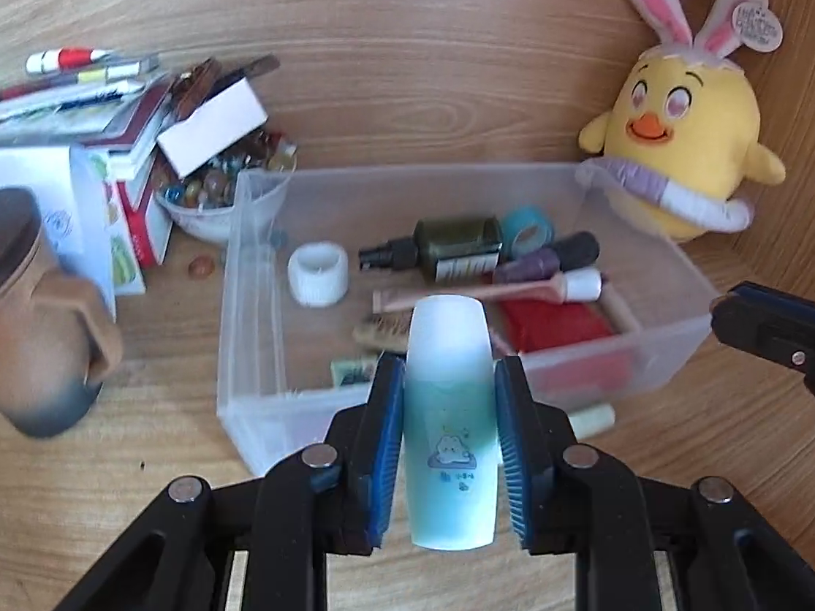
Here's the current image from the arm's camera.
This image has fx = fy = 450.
**From the camera's view, is it untrue that the plush chick is not to the left of the white tape roll?**
no

**If something were placed exactly halfway between the plush chick and the white tape roll, would it appear to the left of the plush chick?**
yes

